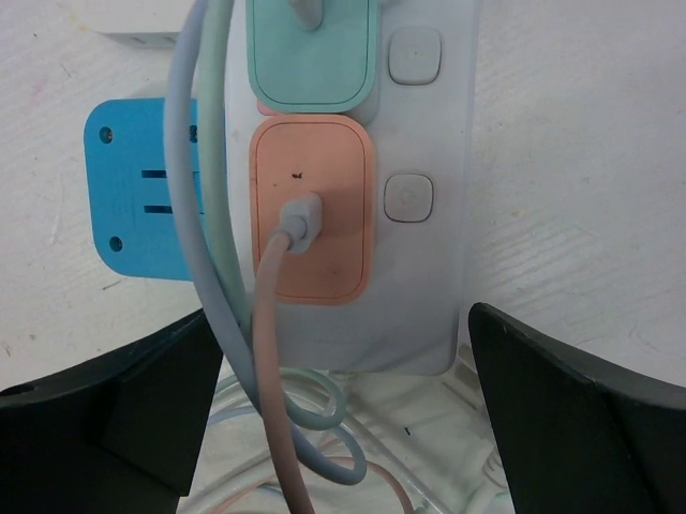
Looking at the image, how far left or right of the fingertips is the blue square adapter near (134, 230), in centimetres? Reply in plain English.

To line the gripper up with the blue square adapter near (134, 230), it needs to move 7.9 cm left.

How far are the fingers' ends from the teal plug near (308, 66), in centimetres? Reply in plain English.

The teal plug near (308, 66) is located 8.1 cm from the end effector's fingertips.

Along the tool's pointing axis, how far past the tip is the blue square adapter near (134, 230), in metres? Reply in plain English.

Looking down the gripper's axis, the fingertips are behind the blue square adapter near (134, 230) by 0.027 m.

